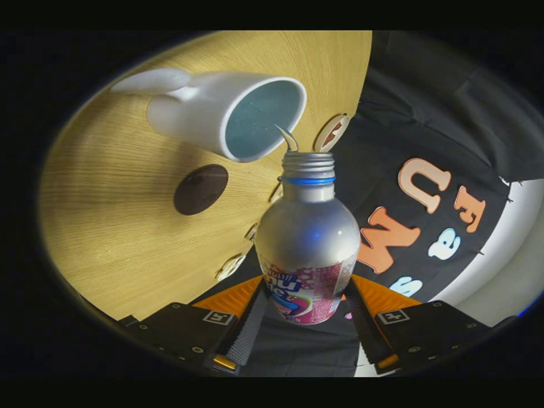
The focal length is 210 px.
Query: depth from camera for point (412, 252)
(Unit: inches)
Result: Point (412, 252) sits about 23.8 inches away.
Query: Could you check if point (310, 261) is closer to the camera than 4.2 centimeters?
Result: no
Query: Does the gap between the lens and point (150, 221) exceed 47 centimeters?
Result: no
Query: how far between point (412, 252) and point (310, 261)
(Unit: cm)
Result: Roughly 74.1 centimeters in a straight line.
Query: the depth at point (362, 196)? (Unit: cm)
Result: That's 71.4 centimeters.
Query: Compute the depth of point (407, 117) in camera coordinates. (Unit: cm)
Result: It's roughly 64.6 centimeters from the lens.
